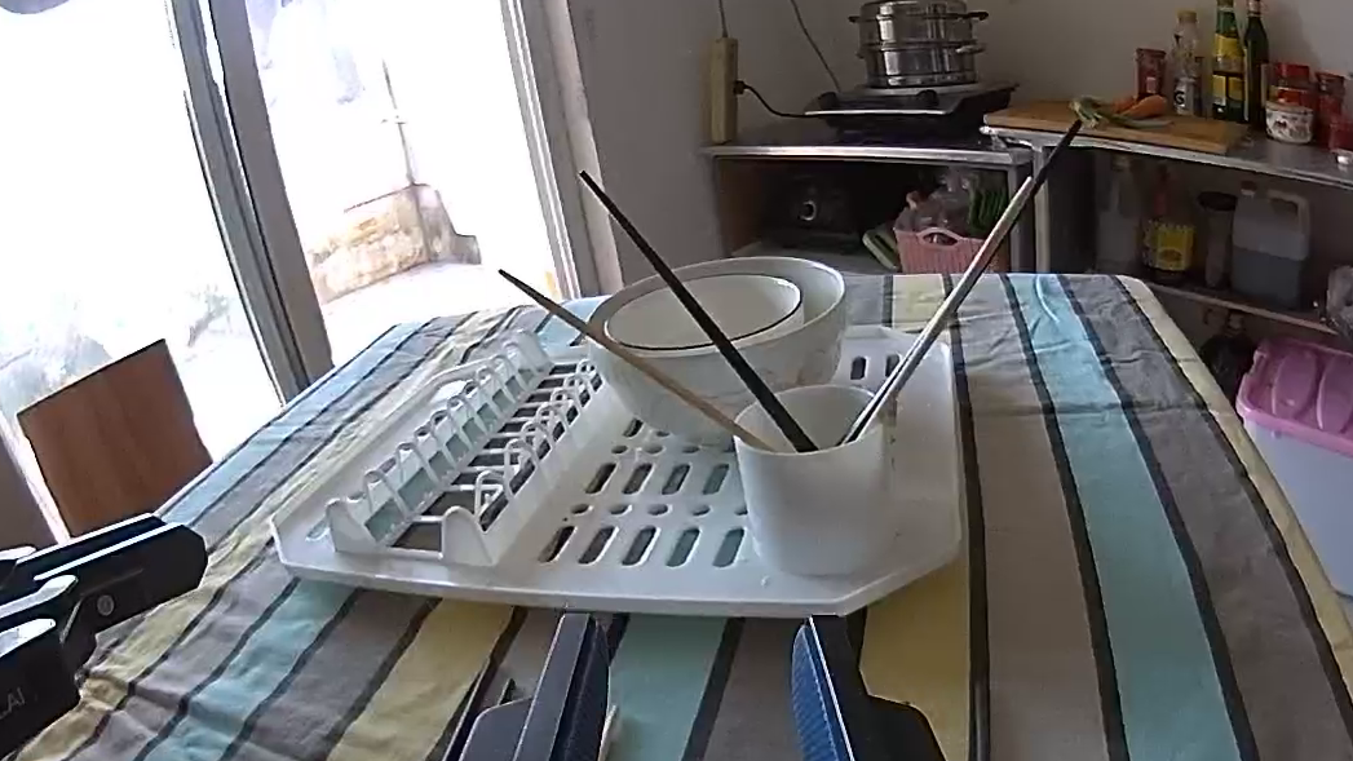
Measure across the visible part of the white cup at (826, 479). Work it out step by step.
Real span ≈ 6.1 cm
Opposite edges: (743, 485), (888, 476)
Span in pixels = √((888 - 743)² + (485 - 476)²) = 145 px
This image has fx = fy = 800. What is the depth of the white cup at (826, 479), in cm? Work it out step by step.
Depth = focal length × real span / span in pixels = 800 × 6.1 / 145 = 33.7 cm
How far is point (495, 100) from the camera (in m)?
1.563
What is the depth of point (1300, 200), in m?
1.110
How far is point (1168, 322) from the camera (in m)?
0.533
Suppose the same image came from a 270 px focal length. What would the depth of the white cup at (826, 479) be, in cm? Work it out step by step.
Depth = focal length × real span / span in pixels = 270 × 6.1 / 145 = 11.4 cm
